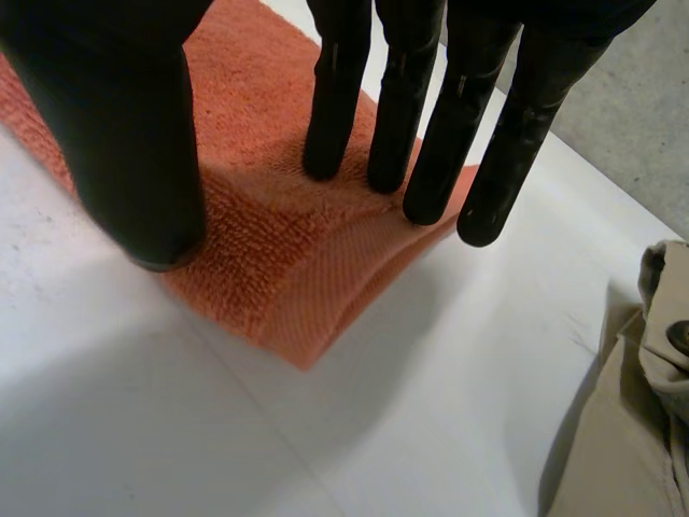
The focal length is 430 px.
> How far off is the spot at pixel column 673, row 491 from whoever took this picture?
It's about 13.8 cm away.
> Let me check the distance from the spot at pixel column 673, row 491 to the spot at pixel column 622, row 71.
48.8 cm
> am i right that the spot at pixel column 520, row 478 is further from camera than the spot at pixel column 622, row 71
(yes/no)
no
